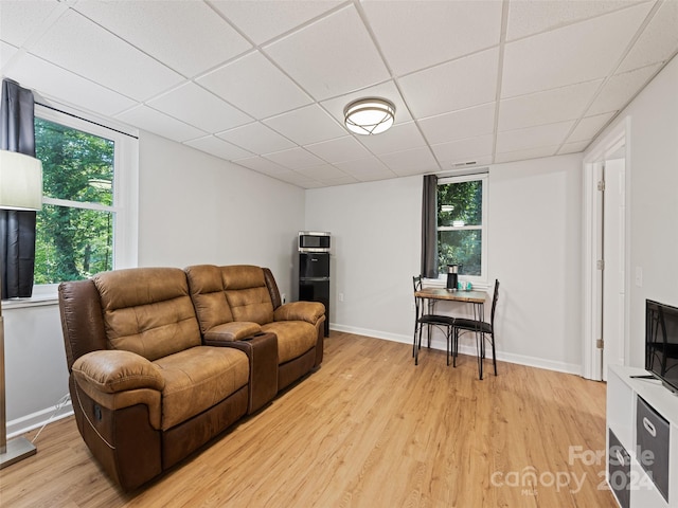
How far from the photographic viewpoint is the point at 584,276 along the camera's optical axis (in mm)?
2926

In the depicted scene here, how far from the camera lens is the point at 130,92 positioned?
6.66 ft

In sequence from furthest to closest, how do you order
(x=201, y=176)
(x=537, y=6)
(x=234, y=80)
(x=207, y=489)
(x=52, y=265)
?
(x=201, y=176)
(x=52, y=265)
(x=234, y=80)
(x=207, y=489)
(x=537, y=6)

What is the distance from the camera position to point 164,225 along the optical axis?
289 centimetres

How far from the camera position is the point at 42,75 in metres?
1.85

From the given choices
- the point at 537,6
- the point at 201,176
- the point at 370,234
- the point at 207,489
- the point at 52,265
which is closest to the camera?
the point at 537,6

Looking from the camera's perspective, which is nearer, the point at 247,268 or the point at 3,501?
the point at 3,501

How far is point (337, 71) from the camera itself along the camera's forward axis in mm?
1729

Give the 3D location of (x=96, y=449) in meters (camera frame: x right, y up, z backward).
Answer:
(-1.40, -1.13, -1.59)

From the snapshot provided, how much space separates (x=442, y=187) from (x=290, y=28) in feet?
10.4

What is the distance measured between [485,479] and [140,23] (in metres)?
3.12

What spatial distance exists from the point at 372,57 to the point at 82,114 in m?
2.50

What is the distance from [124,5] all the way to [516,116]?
8.73ft

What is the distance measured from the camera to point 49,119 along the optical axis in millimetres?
2176

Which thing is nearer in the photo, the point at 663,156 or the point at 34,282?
the point at 663,156

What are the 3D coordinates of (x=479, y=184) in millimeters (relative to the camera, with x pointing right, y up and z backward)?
(1921, 950, -3756)

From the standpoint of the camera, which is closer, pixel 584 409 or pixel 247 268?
pixel 584 409

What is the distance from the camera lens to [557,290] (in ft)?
10.4

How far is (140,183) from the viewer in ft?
8.86

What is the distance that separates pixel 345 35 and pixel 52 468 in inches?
120

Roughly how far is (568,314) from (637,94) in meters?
2.22

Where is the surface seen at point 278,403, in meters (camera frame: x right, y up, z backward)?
(-0.54, -1.33, -2.43)

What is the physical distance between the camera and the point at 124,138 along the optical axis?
2627mm
